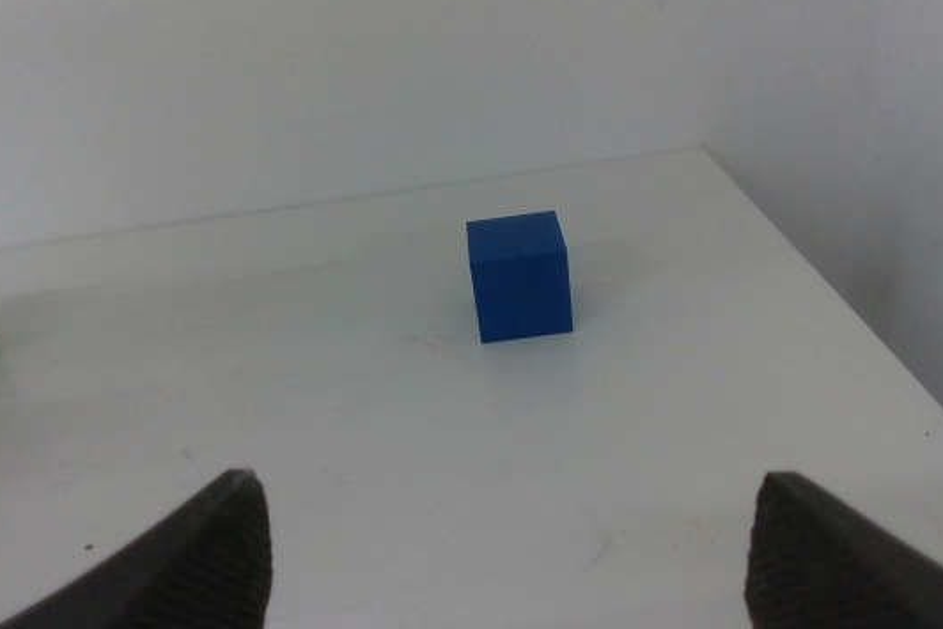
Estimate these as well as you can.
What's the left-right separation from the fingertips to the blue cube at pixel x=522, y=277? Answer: My estimate is 1.9 centimeters right.
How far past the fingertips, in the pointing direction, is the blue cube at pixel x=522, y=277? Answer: 29.4 centimeters from the fingertips.
